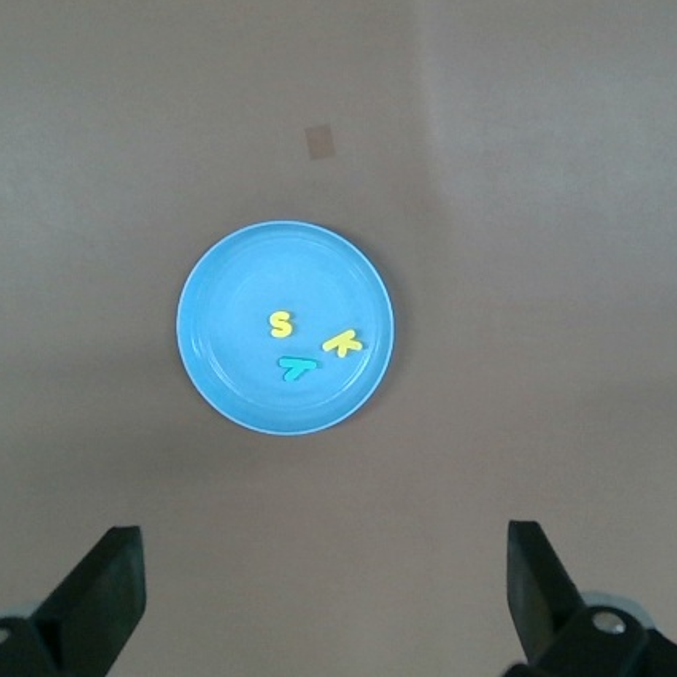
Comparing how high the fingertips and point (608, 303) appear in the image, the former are lower.
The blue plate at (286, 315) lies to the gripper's left.
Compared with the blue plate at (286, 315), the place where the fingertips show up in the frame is lower.
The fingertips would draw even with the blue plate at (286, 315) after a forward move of 41.5 centimetres.
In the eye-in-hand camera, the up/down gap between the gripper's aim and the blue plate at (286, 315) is 1.4 centimetres up.
